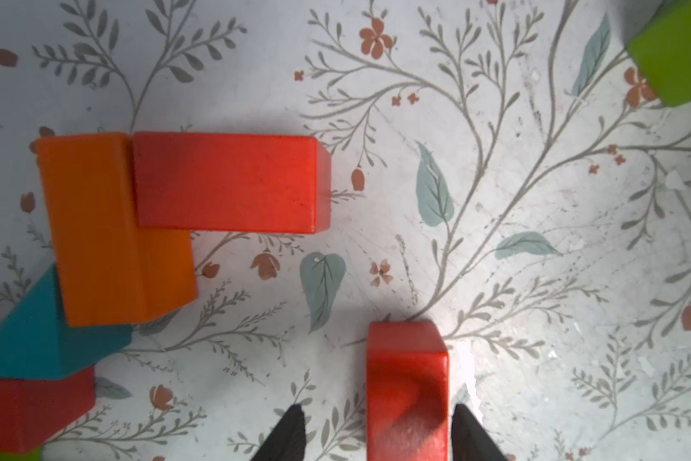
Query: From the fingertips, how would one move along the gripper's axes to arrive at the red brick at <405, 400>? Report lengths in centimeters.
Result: Right: 1.0 cm, up: 0.1 cm and forward: 0.5 cm
